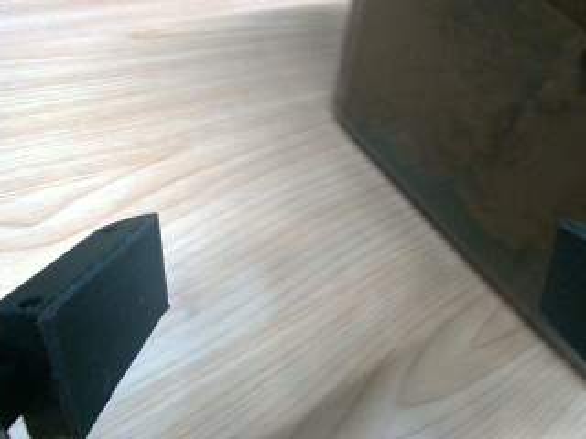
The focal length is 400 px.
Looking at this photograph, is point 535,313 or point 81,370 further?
point 535,313

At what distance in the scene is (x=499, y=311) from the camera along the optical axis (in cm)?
15.6

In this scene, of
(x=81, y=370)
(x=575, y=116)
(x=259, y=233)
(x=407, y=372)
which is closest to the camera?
(x=81, y=370)

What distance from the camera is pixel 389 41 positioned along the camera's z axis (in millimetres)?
161

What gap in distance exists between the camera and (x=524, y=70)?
4.80 inches

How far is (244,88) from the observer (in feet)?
0.701

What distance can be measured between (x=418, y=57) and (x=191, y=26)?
0.491 feet

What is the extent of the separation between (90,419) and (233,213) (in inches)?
4.10

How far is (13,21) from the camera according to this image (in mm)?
216

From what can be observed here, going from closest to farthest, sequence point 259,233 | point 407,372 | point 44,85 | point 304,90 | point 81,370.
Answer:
point 81,370
point 407,372
point 259,233
point 44,85
point 304,90

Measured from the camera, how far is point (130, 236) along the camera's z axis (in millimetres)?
80

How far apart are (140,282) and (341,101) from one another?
0.150 meters

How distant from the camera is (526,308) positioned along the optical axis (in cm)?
15.3

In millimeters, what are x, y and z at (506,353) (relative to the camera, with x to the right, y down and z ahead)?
(81, 51, 145)

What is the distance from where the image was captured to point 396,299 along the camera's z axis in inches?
6.00

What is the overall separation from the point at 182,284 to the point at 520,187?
0.125 m

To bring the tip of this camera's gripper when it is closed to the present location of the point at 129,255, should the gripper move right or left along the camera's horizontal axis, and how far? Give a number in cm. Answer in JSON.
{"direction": "left", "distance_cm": 4.7}

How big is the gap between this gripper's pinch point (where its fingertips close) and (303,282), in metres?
0.043

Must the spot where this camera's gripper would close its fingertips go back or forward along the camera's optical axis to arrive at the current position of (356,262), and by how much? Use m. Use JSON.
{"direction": "forward", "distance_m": 0.047}

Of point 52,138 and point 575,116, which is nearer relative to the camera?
point 575,116

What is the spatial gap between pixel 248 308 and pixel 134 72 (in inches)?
5.56

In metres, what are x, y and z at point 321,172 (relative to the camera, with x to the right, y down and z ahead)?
(0.013, -0.022, 0.186)

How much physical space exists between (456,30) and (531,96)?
3.5cm

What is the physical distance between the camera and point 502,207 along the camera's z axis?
14.5 cm

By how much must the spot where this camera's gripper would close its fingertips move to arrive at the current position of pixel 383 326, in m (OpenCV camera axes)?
(0.018, 0.032, 0.032)

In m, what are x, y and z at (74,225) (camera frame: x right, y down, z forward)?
(-0.080, 0.002, 0.150)

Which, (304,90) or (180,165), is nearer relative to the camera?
(180,165)
